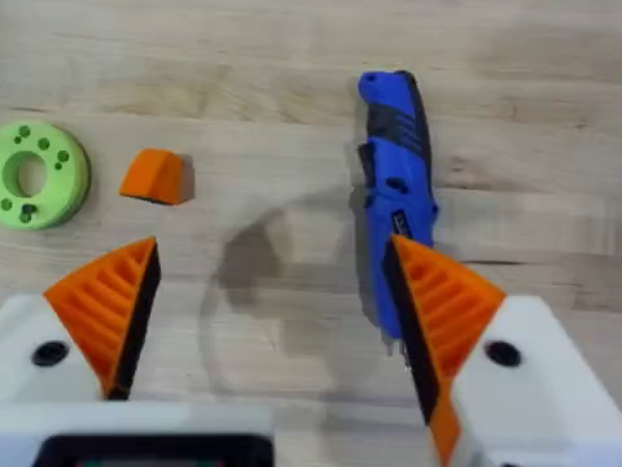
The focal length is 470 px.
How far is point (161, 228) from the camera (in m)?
0.399
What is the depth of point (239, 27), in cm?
40.0
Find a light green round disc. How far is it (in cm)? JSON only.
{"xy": [27, 138], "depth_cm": 38.4}
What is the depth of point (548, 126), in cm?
38.8
